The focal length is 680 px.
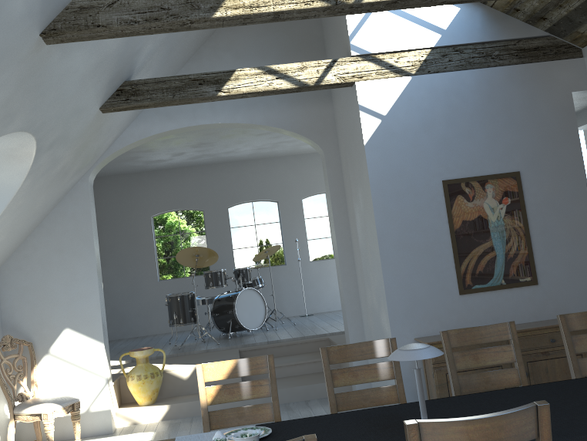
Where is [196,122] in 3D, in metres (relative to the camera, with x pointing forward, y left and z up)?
(7.40, 1.06, 1.06)

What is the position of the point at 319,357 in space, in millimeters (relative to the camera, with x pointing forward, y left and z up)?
(8448, -313, -1668)

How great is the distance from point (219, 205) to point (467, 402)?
30.9ft

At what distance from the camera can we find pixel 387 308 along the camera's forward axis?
619 centimetres

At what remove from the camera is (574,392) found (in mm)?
3398

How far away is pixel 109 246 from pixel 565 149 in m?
8.35

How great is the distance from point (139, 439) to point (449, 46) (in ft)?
15.8

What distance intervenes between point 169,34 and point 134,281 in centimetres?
690

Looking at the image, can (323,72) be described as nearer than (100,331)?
Yes

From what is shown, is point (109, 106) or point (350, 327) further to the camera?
point (350, 327)

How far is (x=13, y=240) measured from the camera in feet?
22.3

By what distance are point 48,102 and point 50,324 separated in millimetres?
2977

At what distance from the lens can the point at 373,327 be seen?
6.91 meters

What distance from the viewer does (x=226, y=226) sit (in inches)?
492

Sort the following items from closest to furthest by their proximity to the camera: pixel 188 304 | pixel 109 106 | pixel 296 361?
pixel 109 106 < pixel 296 361 < pixel 188 304

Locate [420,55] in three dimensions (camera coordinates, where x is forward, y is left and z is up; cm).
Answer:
(638, -119, 154)

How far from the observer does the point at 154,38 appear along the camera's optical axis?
5947 millimetres

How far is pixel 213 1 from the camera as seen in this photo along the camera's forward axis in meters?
4.21

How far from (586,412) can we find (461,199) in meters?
3.45

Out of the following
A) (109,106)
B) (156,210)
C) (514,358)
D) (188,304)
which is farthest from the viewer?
(156,210)

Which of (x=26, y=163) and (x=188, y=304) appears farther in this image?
(x=188, y=304)

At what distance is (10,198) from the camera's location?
5.85 metres

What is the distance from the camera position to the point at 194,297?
10.2 metres
